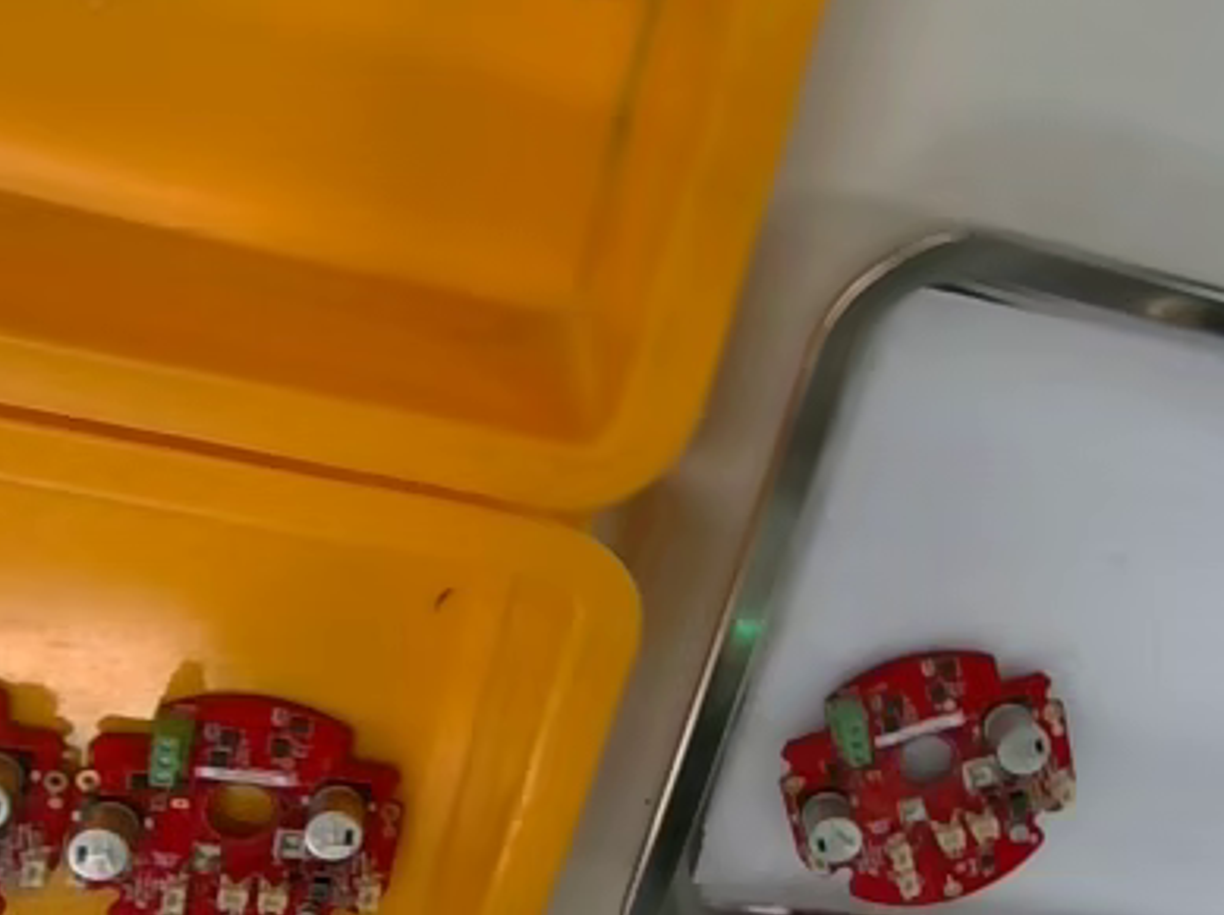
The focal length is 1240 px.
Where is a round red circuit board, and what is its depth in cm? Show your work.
Position in the image: (920, 781)
Edges: (789, 807), (1072, 750)
Span in the image = sqrt((1072 - 789)**2 + (807 - 750)**2) = 289 px
Actual span ~ 9.1 cm
Distance from the camera = focal length * actual span / span in the image = 1240 * 9.1 / 289 = 39.0 cm
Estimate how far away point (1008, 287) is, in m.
0.298
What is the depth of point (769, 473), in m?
0.313
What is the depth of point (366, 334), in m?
0.277
